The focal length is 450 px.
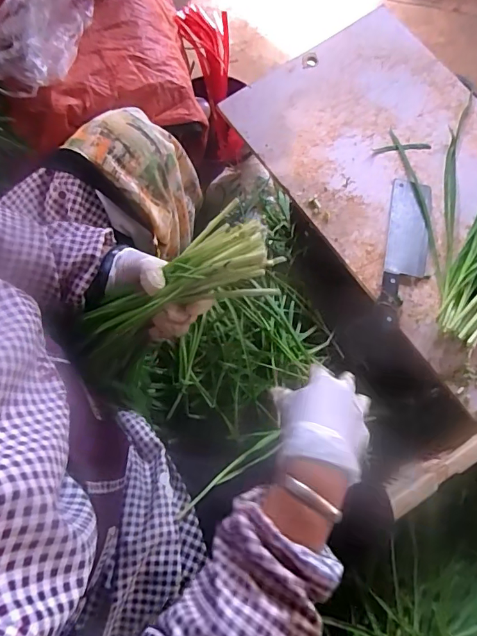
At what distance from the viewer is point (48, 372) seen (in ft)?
1.19

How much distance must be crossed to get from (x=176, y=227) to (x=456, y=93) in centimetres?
59.4

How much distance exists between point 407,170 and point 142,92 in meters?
0.47

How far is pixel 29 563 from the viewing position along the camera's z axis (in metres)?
0.25

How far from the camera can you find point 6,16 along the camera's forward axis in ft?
1.97

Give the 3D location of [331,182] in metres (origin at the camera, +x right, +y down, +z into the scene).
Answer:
(0.161, -0.236, 0.772)

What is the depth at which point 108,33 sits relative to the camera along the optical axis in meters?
0.62

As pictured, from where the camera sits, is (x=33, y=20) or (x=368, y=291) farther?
(x=368, y=291)

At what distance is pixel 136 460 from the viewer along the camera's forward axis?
0.55 meters

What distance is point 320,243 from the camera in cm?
98.6

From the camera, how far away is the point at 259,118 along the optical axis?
775 mm

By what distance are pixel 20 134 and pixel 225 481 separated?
52.6 cm

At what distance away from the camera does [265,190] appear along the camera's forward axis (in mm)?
1033

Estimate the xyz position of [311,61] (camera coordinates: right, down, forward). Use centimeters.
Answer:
(13.7, -48.2, 81.3)

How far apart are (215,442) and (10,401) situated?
0.44 m

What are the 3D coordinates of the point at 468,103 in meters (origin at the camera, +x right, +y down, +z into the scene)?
(0.425, -0.398, 0.821)

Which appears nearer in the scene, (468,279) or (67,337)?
(67,337)

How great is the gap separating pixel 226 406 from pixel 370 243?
35.4cm

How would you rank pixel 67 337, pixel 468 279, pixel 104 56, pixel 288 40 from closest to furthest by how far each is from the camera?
pixel 67 337 → pixel 104 56 → pixel 468 279 → pixel 288 40

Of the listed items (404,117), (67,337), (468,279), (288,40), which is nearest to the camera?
(67,337)

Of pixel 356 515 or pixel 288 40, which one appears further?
pixel 288 40

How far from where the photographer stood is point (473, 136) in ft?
2.69

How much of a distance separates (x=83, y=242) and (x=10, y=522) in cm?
31.0
